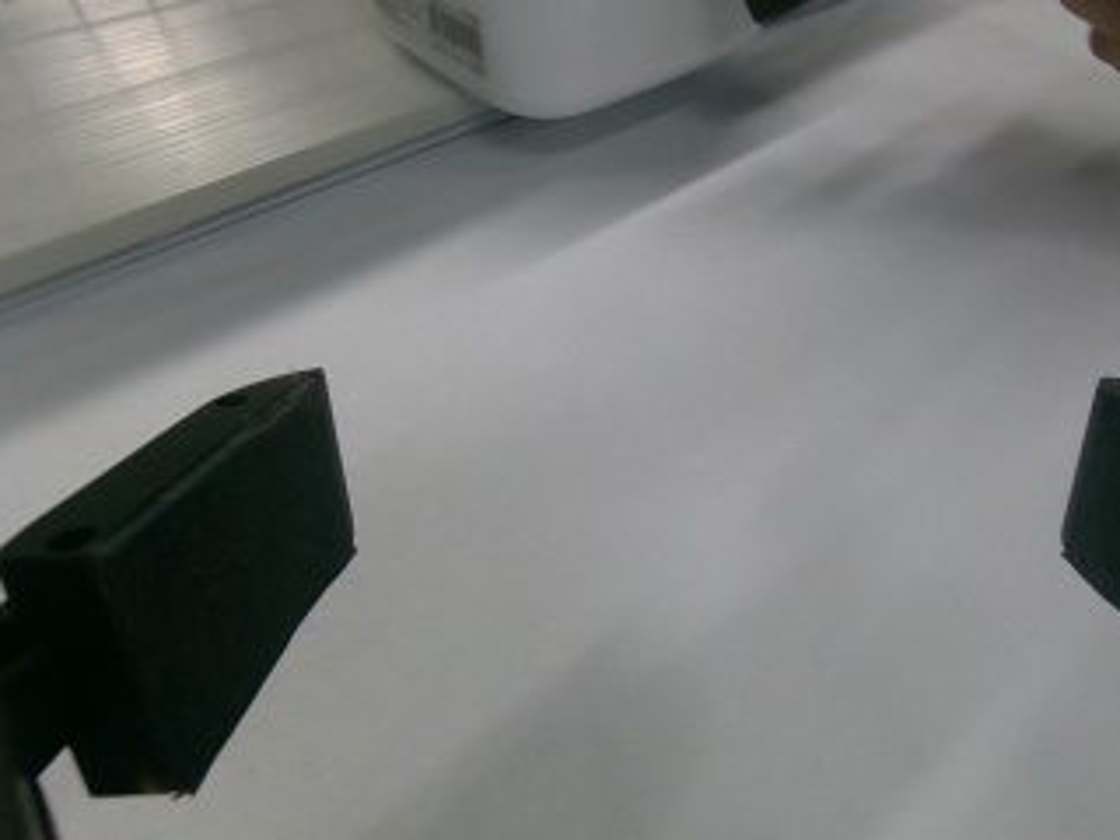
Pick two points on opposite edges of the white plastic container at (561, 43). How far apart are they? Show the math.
Actual size ≈ 10.0 cm
Opposite edges: (414, 59), (719, 59)
Apparent size = 719 - 414 = 305 px
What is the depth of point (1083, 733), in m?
0.139
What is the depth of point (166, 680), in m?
0.062
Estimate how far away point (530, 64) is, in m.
0.215
